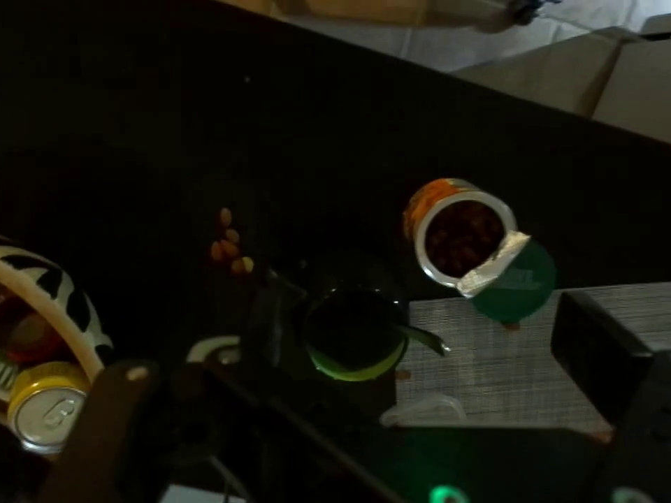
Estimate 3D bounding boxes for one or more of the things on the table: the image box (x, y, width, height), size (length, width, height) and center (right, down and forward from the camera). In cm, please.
open nut can: [403, 178, 126, 120]; [9.3, 8.5, 6.7]; [10.5, -2.1, 46.5] cm

